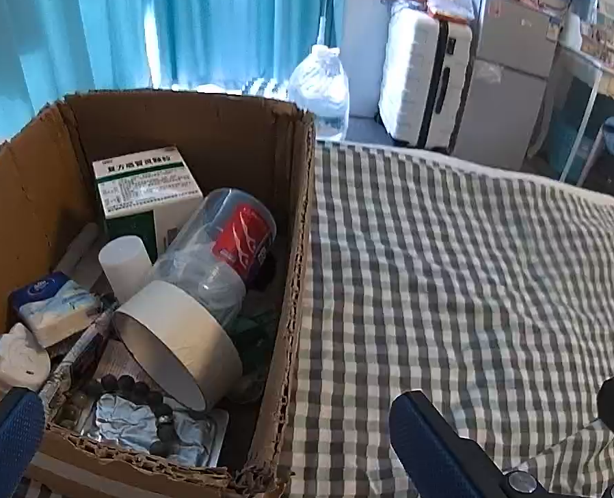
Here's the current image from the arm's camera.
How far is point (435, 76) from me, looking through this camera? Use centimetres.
159.1
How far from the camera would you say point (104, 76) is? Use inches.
59.3
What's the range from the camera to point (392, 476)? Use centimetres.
26.3
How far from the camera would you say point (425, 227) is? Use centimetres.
45.9
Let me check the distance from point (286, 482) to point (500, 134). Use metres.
1.900
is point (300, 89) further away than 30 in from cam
Yep
